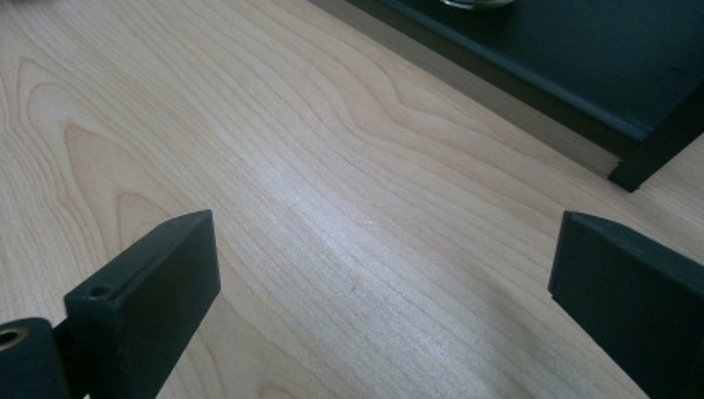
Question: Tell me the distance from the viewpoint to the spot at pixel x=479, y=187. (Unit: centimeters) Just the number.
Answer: 14.8

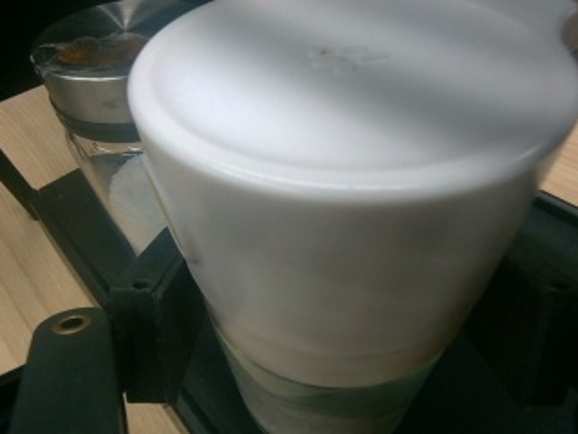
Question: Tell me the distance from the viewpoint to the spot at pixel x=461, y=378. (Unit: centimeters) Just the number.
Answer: 13.9

